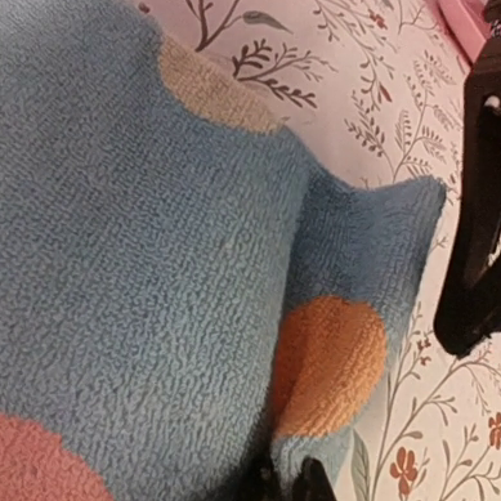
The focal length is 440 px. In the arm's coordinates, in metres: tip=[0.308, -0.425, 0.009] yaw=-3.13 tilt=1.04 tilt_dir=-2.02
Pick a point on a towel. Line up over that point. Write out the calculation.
Towel: at (95, 235)
Going straight down, the gripper lands at: (286, 476)
Gap right in the picture ≈ -0.050 m
Gap up in the picture ≈ 0.045 m
Picture right, in the arm's axes = (cos(yaw), sin(yaw)) = (cos(-3.13), sin(-3.13)) = (-1.000, -0.012)
Picture up, in the arm's axes = (-sin(yaw), cos(yaw)) = (0.012, -1.000)
Move = gap right * picture right + gap up * picture up = -0.050 * (-1.000, -0.012) + 0.045 * (0.012, -1.000) = (0.051, -0.044) m
Goal = tip + move = (0.308, -0.425) + (0.051, -0.044) = (0.359, -0.469) m
Length of the move = sqrt(0.051^2 + (-0.044)^2) = 0.067 m
Lined up to begin with (within 0.02 m)? 0.067 >= 0.02, so no
